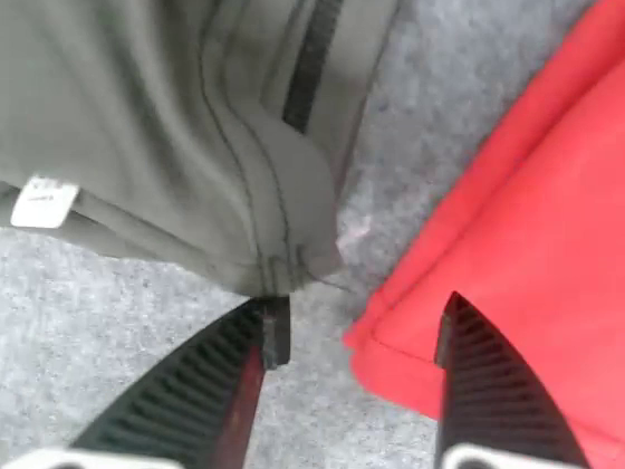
Q: How far does the camera sit from point column 364, row 47 in cm?
A: 12.1
Q: What's the depth to point column 537, row 89 in cm?
A: 12.9
Q: How much distance separates the camera from point column 23, row 298 in cm?
A: 18.6
